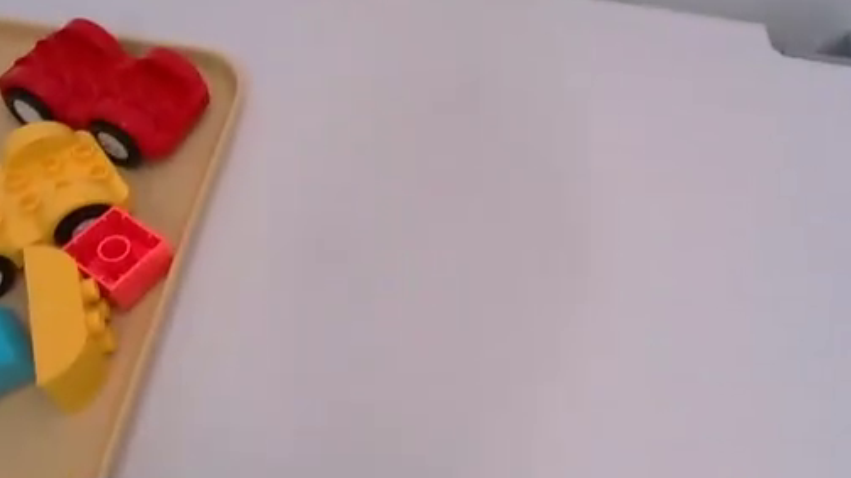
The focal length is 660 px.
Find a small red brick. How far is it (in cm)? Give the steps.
Location: (117, 257)
Edges: (90, 223), (153, 286)
Apparent size = √((153 − 90)² + (286 − 223)²) = 89 px
Actual size ≈ 3.8 cm
Depth = focal length × actual size / apparent size = 660 × 3.8 / 89 = 28.2 cm
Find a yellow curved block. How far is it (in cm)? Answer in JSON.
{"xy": [66, 325], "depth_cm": 25.2}
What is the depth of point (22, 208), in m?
0.288
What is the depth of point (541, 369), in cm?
30.0
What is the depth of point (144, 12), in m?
0.398
